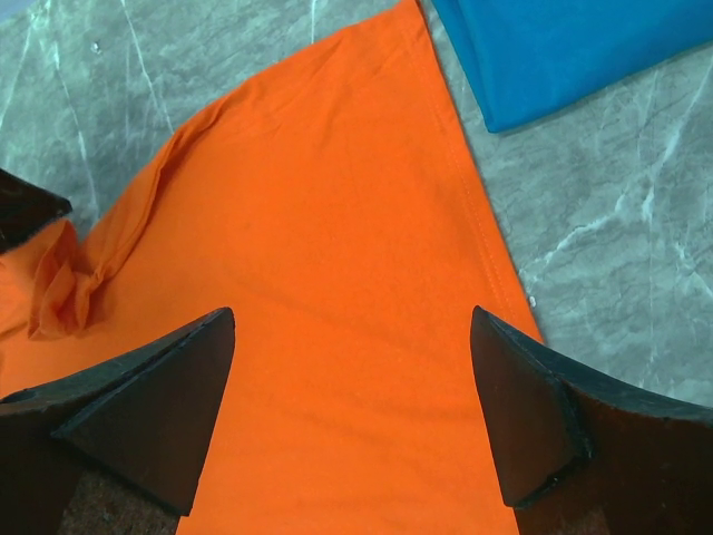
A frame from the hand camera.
distance between pixel column 76, row 457 and pixel column 315, row 439 (mm) ... 287
pixel column 137, row 168 distance from lens (mm) ... 411
pixel column 315, row 439 camera range (mm) ... 337
closer to viewer pixel column 298, row 322 vs pixel column 76, row 457 ... pixel column 76, row 457
